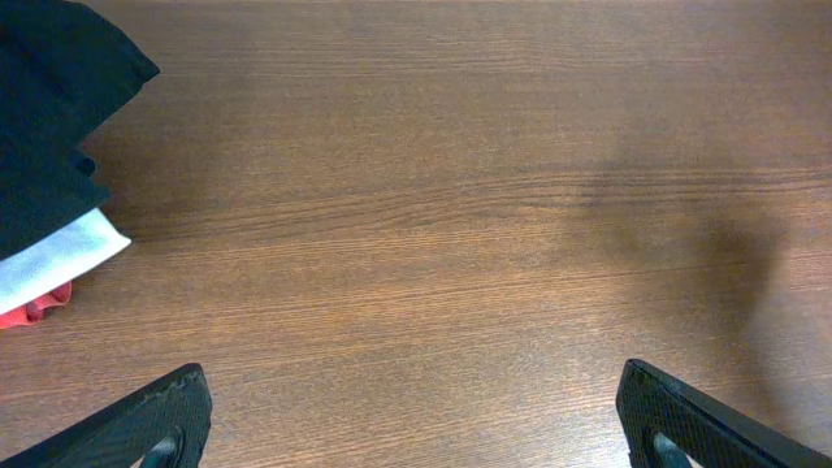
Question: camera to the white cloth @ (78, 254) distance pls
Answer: It's roughly 12.1 inches from the lens.

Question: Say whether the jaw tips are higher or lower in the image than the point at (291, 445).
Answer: In the image, the jaw tips appear higher than the point at (291, 445).

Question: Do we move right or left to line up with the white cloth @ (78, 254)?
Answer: left

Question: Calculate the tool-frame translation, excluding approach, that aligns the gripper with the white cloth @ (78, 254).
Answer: Shift 9.8 inches left and 3.0 inches down.

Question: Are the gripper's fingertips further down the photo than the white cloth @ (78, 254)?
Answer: Yes.

